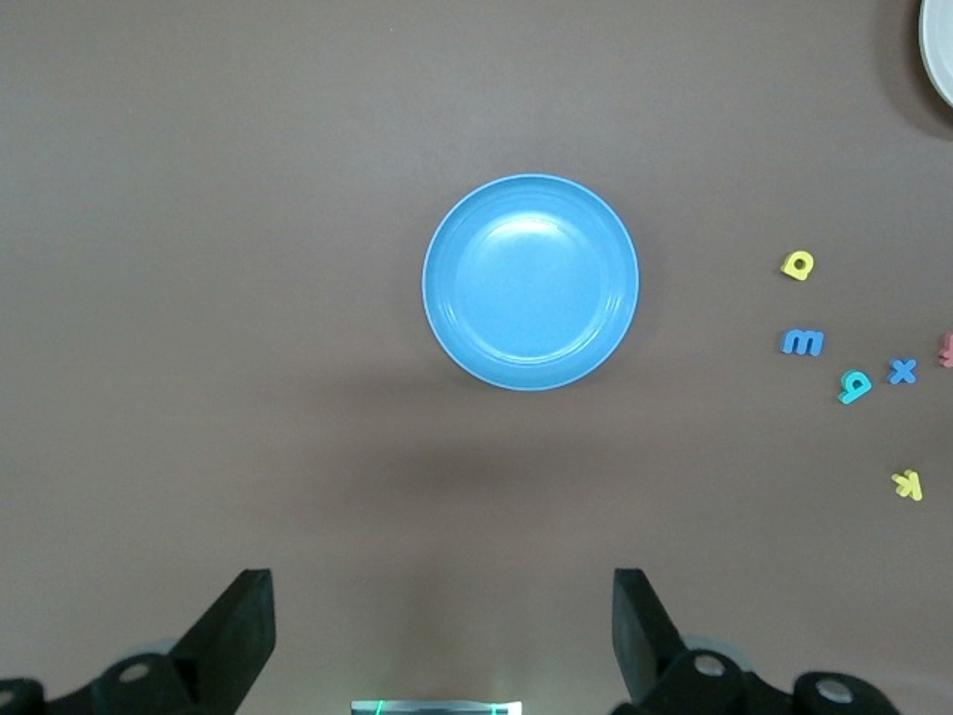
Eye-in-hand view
[request] Give me the range from the camera to the blue plate located at (530, 267).
[reply] 538 millimetres
[request] Say whether the arm needs to shift left or right to align with the blue plate located at (530, 267).
[reply] Right
